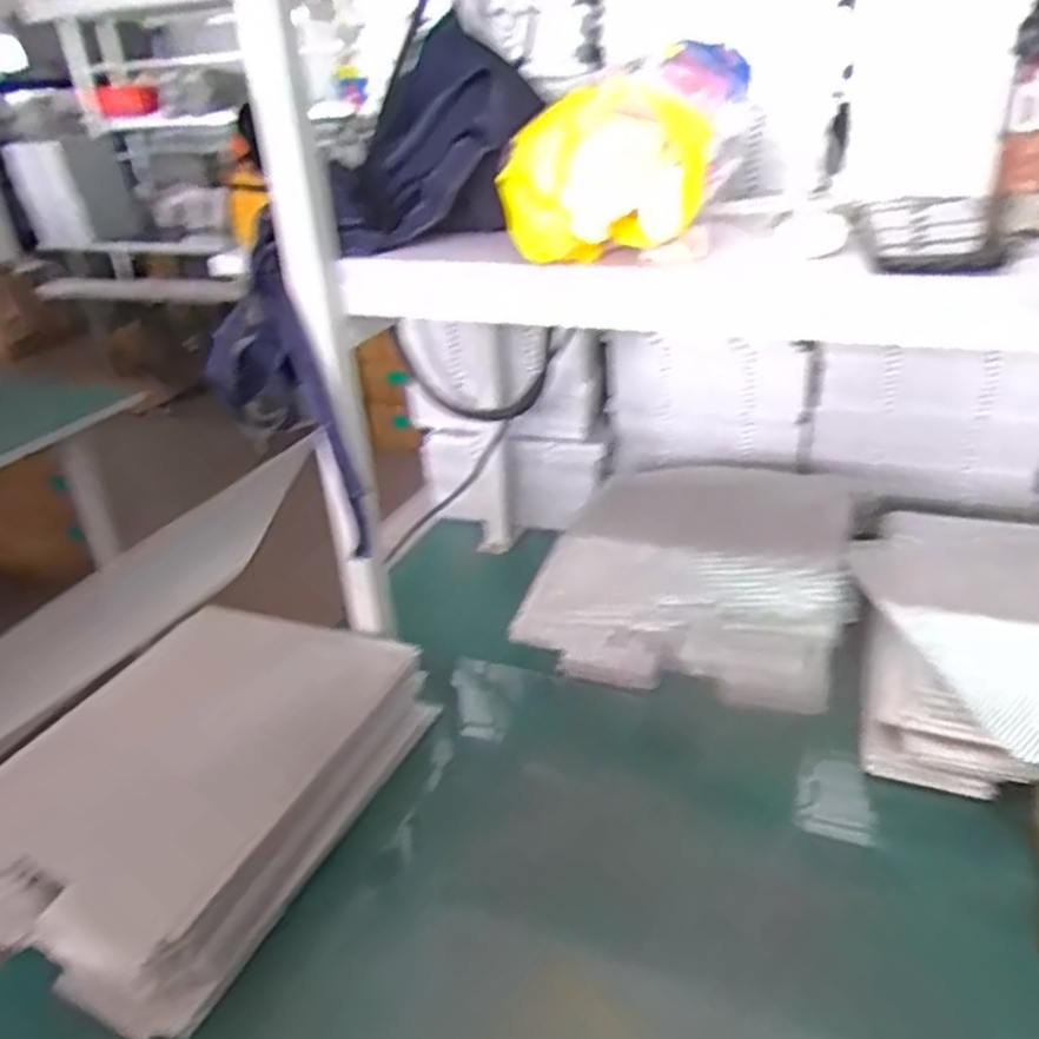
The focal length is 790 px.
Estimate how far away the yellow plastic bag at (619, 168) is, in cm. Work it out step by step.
Edges: (496, 178), (708, 177)
Real span ≈ 15.1 cm
Span in the image = √((708 - 496)² + (178 - 177)²) = 212 px
Depth = focal length × real span / span in the image = 790 × 15.1 / 212 = 56.3 cm
